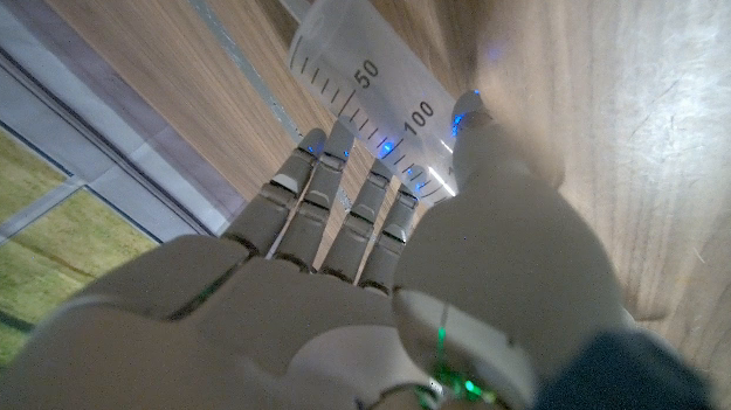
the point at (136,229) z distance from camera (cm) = 35.9
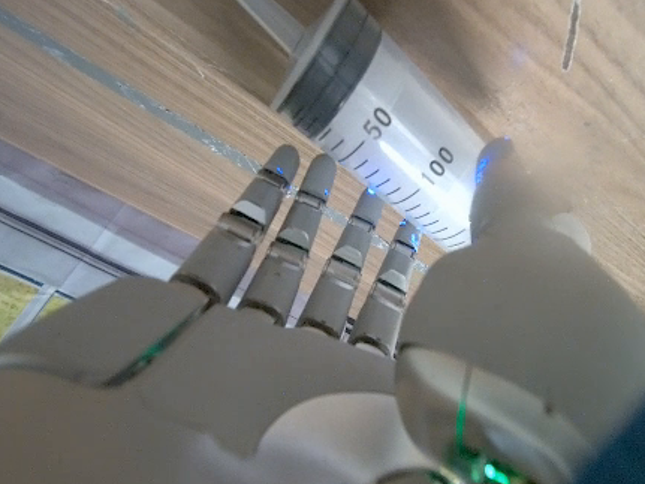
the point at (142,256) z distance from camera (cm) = 46.5
